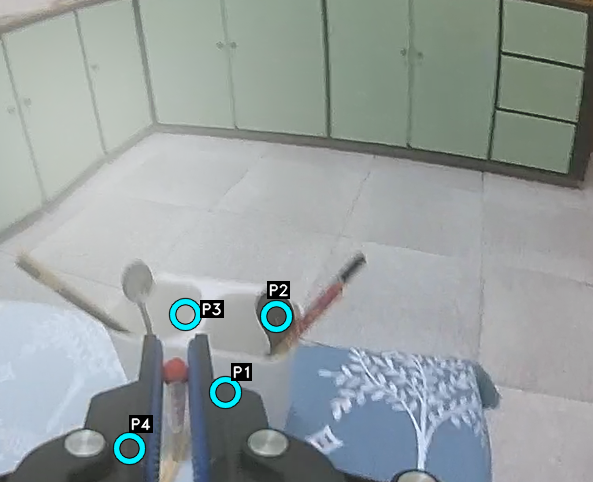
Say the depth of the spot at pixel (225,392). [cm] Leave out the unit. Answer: 9.7
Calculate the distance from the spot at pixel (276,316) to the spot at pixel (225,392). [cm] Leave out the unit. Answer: 27.8
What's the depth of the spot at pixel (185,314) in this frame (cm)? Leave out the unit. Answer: 37.9
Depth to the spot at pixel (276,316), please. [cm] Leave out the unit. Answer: 37.4
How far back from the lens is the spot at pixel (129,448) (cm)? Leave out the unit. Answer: 7.4
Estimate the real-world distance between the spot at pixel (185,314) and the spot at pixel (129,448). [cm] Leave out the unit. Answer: 31.2
